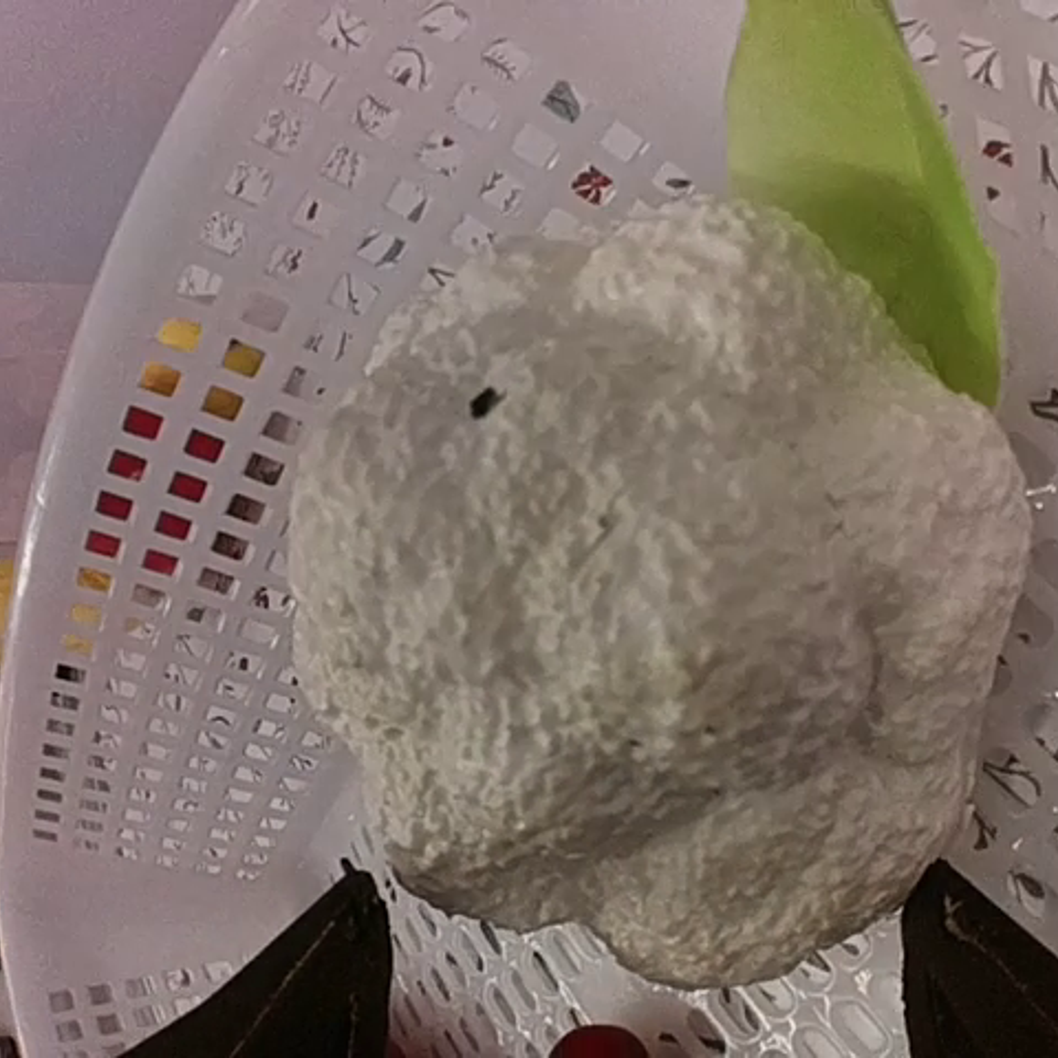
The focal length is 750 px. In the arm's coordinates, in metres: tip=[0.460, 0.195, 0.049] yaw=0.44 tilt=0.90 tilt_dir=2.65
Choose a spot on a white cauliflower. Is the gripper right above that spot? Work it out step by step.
White cauliflower: at (653, 596)
Going straight down, the gripper lands at: (643, 908)
Gap right in the image ≈ 0.021 m
Gap up in the image ≈ 0.039 m
Image right, in the arm's axes = (cos(yaw), sin(yaw)) = (cos(0.44), sin(0.44)) = (0.905, 0.426)
Image up, in the arm's axes = (-sin(yaw), cos(yaw)) = (-0.426, 0.905)
Move = gap right × image right + gap up × image up = 0.021 × (0.905, 0.426) + 0.039 × (-0.426, 0.905) = (0.002, 0.044) m
Goal = tip + move = (0.460, 0.195) + (0.002, 0.044) = (0.462, 0.239) m
Length of the move = √(0.002² + 0.044²) = 0.044 m
Lined up (within 0.02 m)? 0.044 ≥ 0.02, so no
